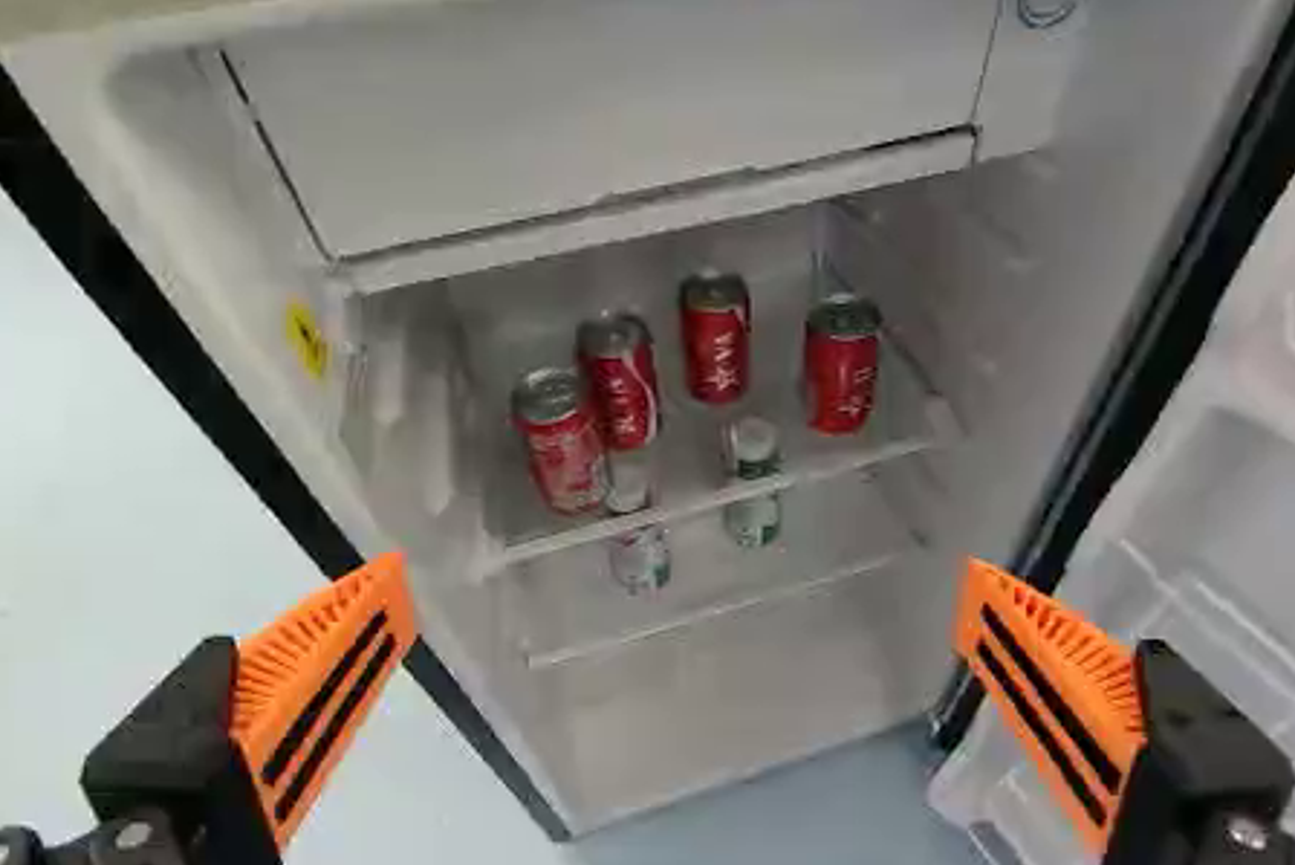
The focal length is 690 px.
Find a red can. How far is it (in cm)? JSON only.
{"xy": [845, 325], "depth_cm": 50.0}
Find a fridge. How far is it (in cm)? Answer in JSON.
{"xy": [368, 94], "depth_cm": 26.4}
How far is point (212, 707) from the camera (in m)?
0.112
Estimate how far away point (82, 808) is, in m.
0.741
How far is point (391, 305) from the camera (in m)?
0.435
